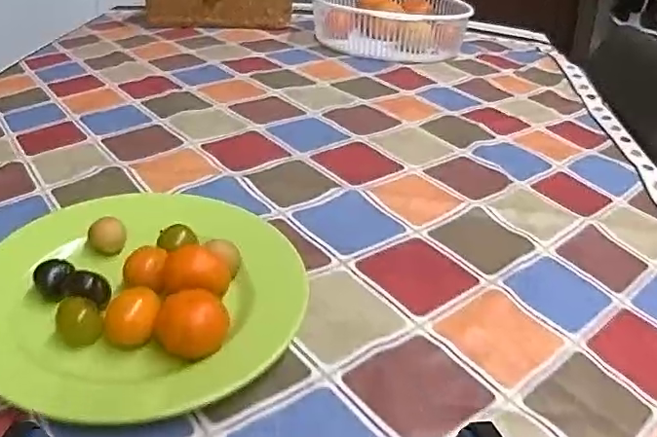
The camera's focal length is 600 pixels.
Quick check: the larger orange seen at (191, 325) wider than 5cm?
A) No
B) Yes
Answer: A)
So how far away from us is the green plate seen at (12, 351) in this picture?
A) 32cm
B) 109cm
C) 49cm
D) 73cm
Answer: A)
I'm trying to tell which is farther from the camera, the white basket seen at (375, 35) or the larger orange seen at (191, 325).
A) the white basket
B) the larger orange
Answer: A)
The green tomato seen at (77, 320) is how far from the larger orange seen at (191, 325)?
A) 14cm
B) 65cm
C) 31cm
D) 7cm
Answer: D)
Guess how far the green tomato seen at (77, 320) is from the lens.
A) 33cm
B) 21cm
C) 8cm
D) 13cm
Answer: A)
